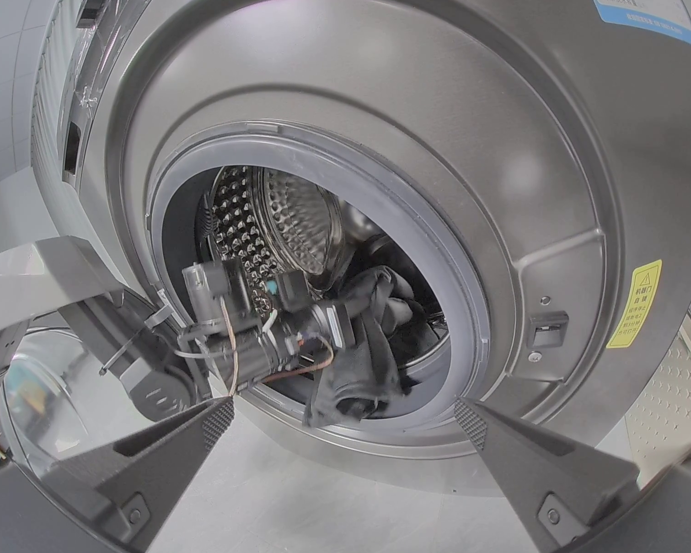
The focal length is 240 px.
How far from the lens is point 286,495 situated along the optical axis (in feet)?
1.290

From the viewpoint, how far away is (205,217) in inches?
8.85

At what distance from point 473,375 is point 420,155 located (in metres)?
0.133

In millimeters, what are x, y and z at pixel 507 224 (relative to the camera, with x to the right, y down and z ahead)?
(67, -22, 87)

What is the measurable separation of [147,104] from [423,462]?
1.521 ft

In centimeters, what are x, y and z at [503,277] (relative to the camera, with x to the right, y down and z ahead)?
(7.4, 0.0, 10.0)

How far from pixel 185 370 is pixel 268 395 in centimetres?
15.9

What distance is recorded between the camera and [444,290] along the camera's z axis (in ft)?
0.364

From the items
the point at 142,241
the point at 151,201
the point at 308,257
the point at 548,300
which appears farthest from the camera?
the point at 308,257

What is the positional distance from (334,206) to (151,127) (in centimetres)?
32.5

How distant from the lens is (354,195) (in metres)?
0.100

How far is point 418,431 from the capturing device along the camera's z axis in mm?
238

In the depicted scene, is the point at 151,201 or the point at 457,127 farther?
the point at 151,201

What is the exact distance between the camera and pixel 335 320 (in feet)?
0.766

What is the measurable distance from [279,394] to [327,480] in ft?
0.981

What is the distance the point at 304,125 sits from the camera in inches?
3.72

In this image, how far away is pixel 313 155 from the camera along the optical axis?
97 millimetres

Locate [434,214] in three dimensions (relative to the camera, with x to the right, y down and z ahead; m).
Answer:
(0.037, -0.026, 0.094)

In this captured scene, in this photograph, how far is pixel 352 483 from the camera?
392 millimetres

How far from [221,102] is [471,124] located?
12.1 cm

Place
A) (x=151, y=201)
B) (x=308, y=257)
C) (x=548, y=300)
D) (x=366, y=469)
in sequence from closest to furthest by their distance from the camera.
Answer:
(x=548, y=300) < (x=151, y=201) < (x=366, y=469) < (x=308, y=257)

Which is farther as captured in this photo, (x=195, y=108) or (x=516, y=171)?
(x=195, y=108)

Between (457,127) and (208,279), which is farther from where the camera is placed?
(208,279)
